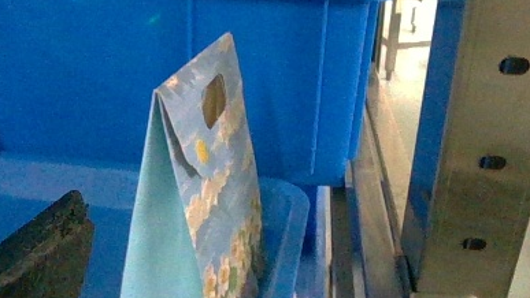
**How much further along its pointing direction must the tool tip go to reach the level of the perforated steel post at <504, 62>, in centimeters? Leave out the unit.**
13.1

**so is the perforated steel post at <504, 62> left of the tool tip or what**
no

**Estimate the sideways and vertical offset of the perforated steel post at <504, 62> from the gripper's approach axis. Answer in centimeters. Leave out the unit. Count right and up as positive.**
[8.8, -3.6]

